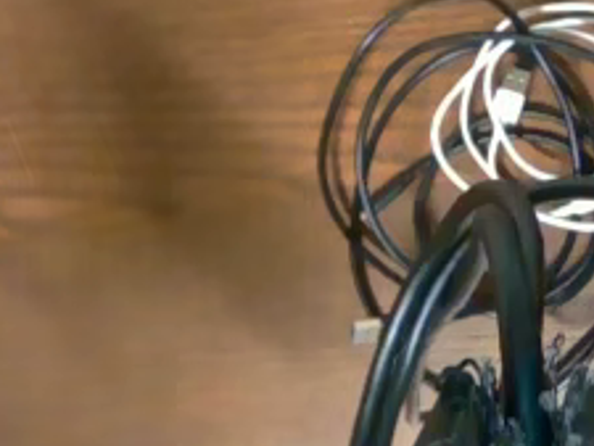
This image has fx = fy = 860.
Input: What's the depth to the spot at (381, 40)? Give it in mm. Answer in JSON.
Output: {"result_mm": 446}
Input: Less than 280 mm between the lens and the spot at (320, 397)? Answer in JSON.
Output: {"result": false}
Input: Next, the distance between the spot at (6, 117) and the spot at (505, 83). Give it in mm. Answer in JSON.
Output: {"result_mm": 296}
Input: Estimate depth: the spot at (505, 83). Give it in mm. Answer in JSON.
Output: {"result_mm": 413}
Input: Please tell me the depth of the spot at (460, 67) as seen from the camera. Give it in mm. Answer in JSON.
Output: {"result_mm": 428}
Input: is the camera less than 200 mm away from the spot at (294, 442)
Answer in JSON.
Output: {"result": false}
